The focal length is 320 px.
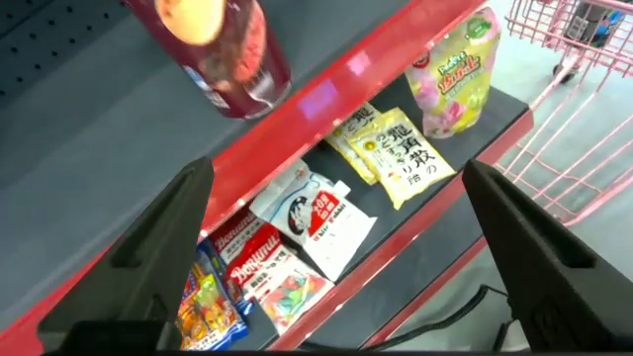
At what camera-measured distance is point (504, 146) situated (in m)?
0.632

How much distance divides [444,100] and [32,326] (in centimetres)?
60.1

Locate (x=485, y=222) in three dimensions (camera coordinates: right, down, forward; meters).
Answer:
(0.059, 0.013, 0.111)

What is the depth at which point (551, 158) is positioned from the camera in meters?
1.007

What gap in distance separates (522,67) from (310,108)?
50.40 inches

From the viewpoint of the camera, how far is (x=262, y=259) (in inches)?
23.23

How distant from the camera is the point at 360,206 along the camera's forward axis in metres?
0.630

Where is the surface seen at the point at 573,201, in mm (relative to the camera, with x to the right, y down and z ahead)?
(751, 43, 926)

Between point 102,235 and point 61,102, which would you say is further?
point 61,102

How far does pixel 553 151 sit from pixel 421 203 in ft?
2.344

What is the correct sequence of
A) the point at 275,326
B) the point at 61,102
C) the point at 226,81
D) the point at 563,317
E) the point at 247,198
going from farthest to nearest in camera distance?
the point at 275,326, the point at 61,102, the point at 247,198, the point at 226,81, the point at 563,317

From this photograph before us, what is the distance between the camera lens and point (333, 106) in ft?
0.797

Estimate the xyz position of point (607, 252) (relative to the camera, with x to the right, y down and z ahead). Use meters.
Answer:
(0.827, 0.187, 0.900)

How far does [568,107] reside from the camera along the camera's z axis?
1.061 meters

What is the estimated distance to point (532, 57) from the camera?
1.184 meters

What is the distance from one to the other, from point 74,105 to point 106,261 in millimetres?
338

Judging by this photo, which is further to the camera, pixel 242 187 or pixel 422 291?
pixel 422 291

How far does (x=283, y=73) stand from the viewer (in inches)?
8.68

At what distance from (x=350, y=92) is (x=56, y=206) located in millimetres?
252

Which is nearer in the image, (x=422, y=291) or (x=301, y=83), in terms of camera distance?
(x=301, y=83)

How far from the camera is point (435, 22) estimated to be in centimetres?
24.9

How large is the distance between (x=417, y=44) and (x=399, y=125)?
420mm

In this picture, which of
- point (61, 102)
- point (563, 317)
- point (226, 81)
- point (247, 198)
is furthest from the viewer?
point (61, 102)
